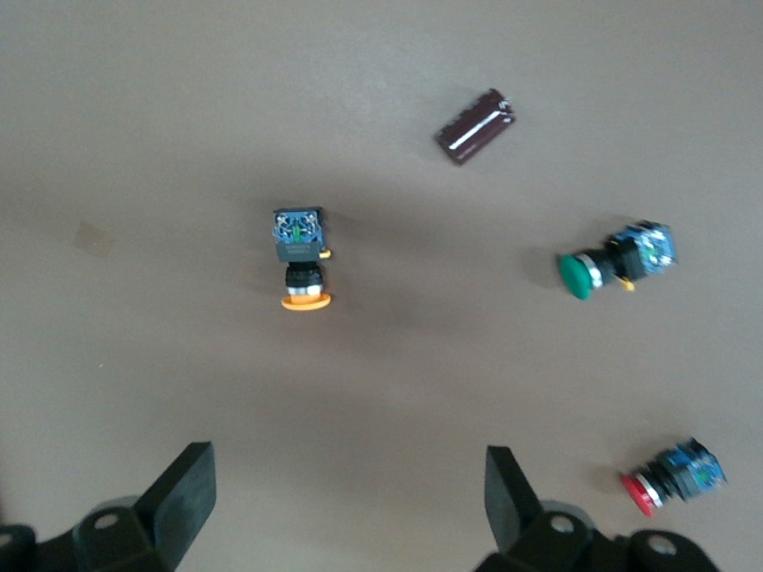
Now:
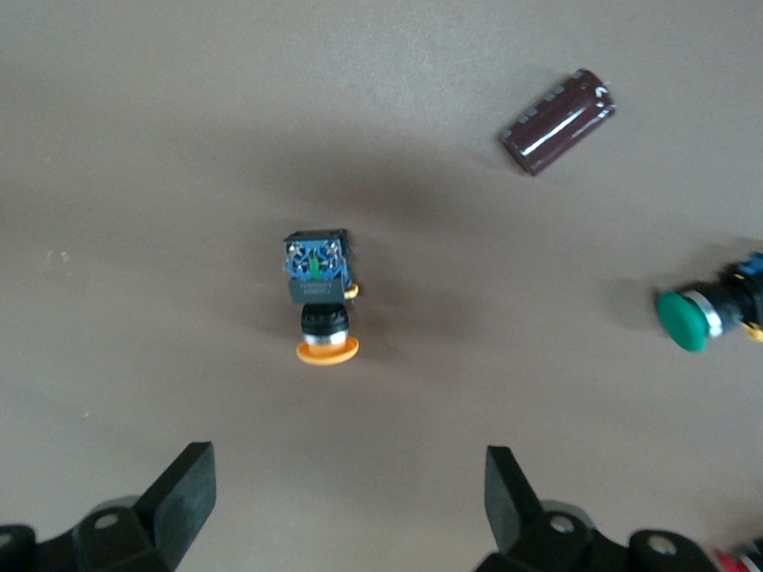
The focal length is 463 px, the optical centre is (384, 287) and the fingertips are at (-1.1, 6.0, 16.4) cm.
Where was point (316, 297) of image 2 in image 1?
[297, 256]
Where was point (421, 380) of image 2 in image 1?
[380, 330]
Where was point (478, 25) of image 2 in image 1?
[419, 56]
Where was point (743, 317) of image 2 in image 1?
[616, 272]
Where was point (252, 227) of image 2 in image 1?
[246, 204]
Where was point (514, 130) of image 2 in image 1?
[445, 131]
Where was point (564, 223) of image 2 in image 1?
[486, 203]
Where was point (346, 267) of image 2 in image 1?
[321, 234]
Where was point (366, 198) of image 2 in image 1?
[337, 182]
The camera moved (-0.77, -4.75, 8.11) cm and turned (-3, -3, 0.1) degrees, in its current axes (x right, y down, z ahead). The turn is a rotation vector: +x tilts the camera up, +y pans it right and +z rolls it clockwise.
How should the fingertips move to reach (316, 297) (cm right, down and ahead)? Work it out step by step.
Same point in image 1: (297, 256)
Lens distortion: small
With the camera's turn undone = (297, 256) rotated by (3, 3, -0.1) degrees = (321, 232)
Parallax in y = 232 − 297 = -65 px
Pixels from centre = 232 − 287 = -55 px
Depth = (focal length × move down − pixels from centre × move ahead) ÷ parallax = (463 × (-4.75) − (-55) × 8.11) ÷ (-65) = (-2199.25 − (-446.05)) ÷ (-65) = -1753.2 ÷ (-65) = 27.0 cm
Right of the camera = (x − centre x) × depth ÷ focal length = (316 − 384) × 27.0 ÷ 463 = -4.0 cm
Down from the camera = (y − centre y) × depth ÷ focal length = (297 − 287) × 27.0 ÷ 463 = 0.6 cm
Offset = (right, down, depth) − fingertips = (-4.0, 0.6, 27.0) − (-1.1, 6.0, 16.4) = (-2.9, -5.4, 10.6) cm
Between the fingers? no
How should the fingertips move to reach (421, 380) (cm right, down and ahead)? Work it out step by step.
Same point in image 1: (380, 330)
Lens distortion: small
With the camera's turn undone = (380, 330) rotated by (3, 3, -0.1) degrees = (404, 306)
Parallax in y = 306 − 380 = -74 px
Pixels from centre = 306 − 287 = 19 px
Depth = (focal length × move down − pixels from centre × move ahead) ÷ parallax = (463 × (-4.75) − 19 × 8.11) ÷ (-74) = (-2199.25 − 154.09) ÷ (-74) = -2353.34 ÷ (-74) = 31.8 cm
Right of the camera = (x − centre x) × depth ÷ focal length = (421 − 384) × 31.8 ÷ 463 = 2.5 cm
Down from the camera = (y − centre y) × depth ÷ focal length = (380 − 287) × 31.8 ÷ 463 = 6.4 cm
Offset = (right, down, depth) − fingertips = (2.5, 6.4, 31.8) − (-1.1, 6.0, 16.4) = (3.6, 0.4, 15.4) cm
Between the fingers? no
